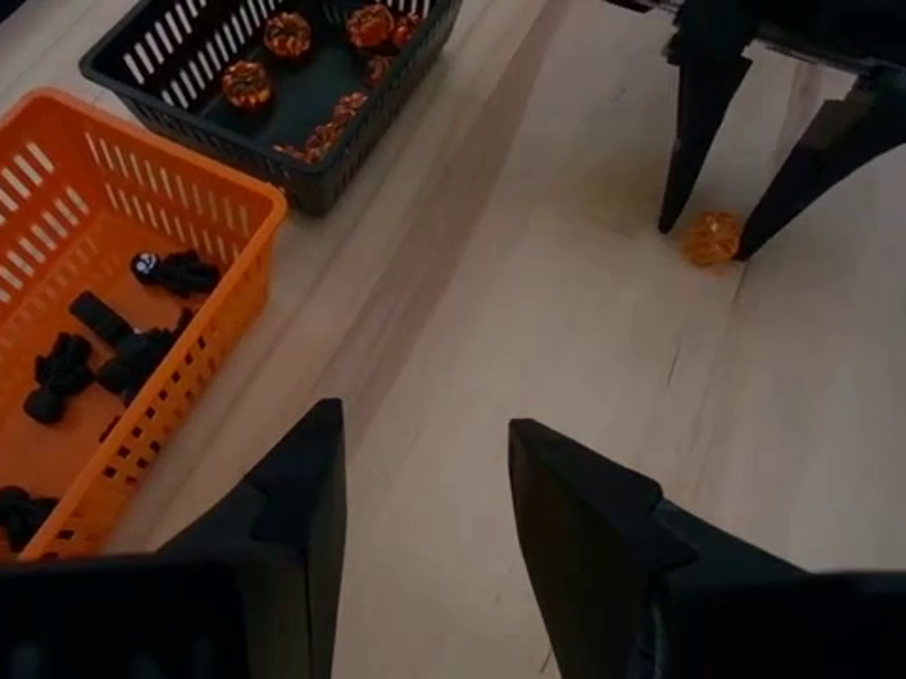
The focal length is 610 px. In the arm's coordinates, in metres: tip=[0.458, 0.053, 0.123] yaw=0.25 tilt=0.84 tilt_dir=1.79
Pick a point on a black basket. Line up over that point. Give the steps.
Black basket: at (165, 53)
Where the gripper would land: (422, 559)
Offset right in the picture ≈ -0.112 m
Offset up in the picture ≈ 0.204 m
Picture right, in the arm's axes = (cos(yaw), sin(yaw)) = (cos(0.25), sin(0.25)) = (0.969, 0.247)
Picture up, in the arm's axes = (-sin(yaw), cos(yaw)) = (-0.247, 0.969)
Move = offset right * picture right + offset up * picture up = -0.112 * (0.969, 0.247) + 0.204 * (-0.247, 0.969) = (-0.159, 0.170) m
Goal = tip + move = (0.458, 0.053) + (-0.159, 0.170) = (0.299, 0.223) m
Length of the move = sqrt((-0.159)^2 + 0.170^2) = 0.233 m
Already lined up (within 0.02 m)? 0.233 >= 0.02, so no
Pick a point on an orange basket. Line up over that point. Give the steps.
Orange basket: at (72, 195)
Where the gripper would land: (422, 559)
Offset right in the picture ≈ -0.146 m
Offset up in the picture ≈ 0.141 m
Picture right, in the arm's axes = (cos(yaw), sin(yaw)) = (cos(0.25), sin(0.25)) = (0.969, 0.247)
Picture up, in the arm's axes = (-sin(yaw), cos(yaw)) = (-0.247, 0.969)
Move = offset right * picture right + offset up * picture up = -0.146 * (0.969, 0.247) + 0.141 * (-0.247, 0.969) = (-0.176, 0.101) m
Goal = tip + move = (0.458, 0.053) + (-0.176, 0.101) = (0.282, 0.154) m
Length of the move = sqrt((-0.176)^2 + 0.101^2) = 0.203 m
Already lined up (within 0.02 m)? 0.203 >= 0.02, so no
